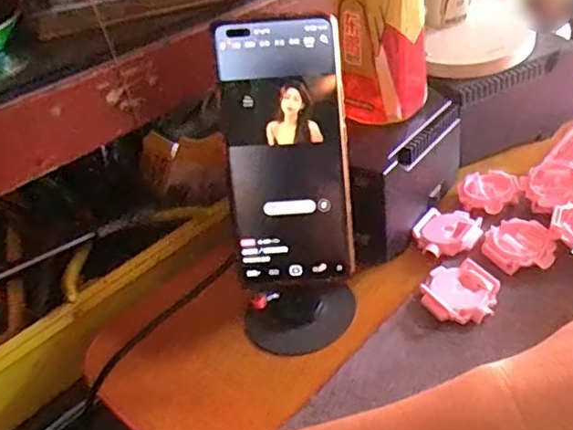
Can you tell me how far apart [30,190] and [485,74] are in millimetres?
397

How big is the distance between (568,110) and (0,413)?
1.838 ft

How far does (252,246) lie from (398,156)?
0.453 feet

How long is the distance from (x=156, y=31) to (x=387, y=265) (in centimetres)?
23.8

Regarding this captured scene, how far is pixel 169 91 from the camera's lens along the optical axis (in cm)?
43.0

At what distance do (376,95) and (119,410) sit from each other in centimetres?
28.9

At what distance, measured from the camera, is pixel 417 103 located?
460mm

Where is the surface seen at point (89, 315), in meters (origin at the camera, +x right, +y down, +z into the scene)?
(-0.150, 0.080, 0.472)

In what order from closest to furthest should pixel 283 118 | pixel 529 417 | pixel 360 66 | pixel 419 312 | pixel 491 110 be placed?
pixel 529 417, pixel 283 118, pixel 419 312, pixel 360 66, pixel 491 110

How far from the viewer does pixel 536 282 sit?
40.1 centimetres

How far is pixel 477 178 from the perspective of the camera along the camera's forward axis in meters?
0.50

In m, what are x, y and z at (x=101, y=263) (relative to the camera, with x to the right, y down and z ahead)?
(-0.151, 0.042, 0.508)

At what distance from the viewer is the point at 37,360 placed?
45.4 cm

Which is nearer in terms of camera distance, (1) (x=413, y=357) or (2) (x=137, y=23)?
(1) (x=413, y=357)

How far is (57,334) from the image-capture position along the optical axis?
1.500ft

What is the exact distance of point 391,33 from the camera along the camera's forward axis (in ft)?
1.37

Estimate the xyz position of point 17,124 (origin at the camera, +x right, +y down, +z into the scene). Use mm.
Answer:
(-152, -52, 362)

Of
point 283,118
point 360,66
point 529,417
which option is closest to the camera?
point 529,417

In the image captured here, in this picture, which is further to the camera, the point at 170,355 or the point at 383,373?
the point at 170,355

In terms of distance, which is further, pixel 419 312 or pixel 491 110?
pixel 491 110

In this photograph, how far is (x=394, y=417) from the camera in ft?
0.80

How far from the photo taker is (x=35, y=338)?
1.459 feet

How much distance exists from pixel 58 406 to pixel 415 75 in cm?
39.5
